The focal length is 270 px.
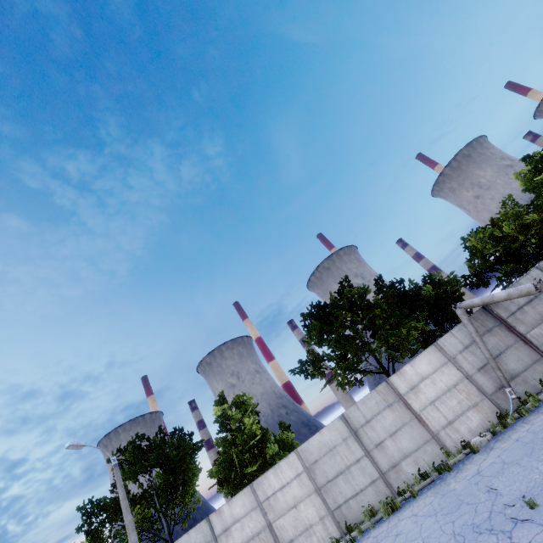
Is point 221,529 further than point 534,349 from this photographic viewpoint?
Yes

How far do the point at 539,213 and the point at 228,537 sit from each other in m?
24.0

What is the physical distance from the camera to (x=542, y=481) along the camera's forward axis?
22.3 ft

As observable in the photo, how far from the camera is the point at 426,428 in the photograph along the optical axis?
39.9ft

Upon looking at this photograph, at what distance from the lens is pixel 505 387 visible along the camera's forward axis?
11.4 meters

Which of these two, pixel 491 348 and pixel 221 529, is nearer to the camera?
pixel 491 348

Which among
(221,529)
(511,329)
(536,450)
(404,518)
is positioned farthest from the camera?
(221,529)

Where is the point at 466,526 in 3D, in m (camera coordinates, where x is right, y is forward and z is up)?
(5.19, 7.23, -6.79)

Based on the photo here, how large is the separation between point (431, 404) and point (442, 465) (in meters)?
2.40

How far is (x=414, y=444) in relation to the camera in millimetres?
12156

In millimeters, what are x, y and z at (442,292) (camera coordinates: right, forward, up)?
(12003, 19062, -1459)

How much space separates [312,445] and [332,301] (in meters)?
8.00

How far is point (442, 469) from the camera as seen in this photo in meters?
10.8

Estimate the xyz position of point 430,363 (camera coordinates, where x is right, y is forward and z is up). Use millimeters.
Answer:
(7640, 13039, -4421)

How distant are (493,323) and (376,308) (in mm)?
5349

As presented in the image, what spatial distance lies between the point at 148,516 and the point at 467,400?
20351mm

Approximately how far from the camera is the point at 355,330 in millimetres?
16719

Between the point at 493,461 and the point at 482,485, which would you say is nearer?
the point at 482,485

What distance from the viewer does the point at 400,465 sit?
12.1 meters

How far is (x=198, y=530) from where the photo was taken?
45.6 feet

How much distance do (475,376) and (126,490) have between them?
80.0 ft

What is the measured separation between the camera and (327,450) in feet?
43.2

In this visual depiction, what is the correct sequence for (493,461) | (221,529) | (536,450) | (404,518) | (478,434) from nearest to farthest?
(536,450) → (493,461) → (404,518) → (478,434) → (221,529)
